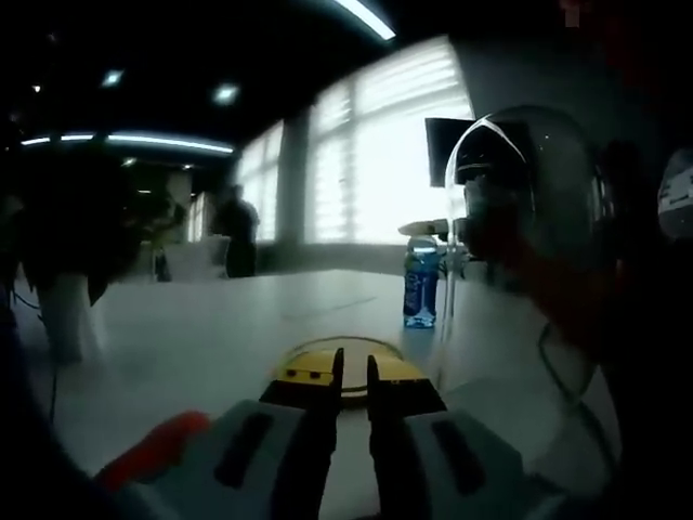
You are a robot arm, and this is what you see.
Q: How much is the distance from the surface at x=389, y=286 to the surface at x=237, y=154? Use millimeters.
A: 4693 mm
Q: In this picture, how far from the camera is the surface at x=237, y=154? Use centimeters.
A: 413.6 cm
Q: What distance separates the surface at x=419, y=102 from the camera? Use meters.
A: 1.558 m
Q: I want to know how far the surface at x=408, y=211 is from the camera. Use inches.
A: 67.3 in
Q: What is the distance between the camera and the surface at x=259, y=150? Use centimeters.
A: 351.1 cm
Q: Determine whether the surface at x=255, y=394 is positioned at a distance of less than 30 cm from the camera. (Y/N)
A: Y
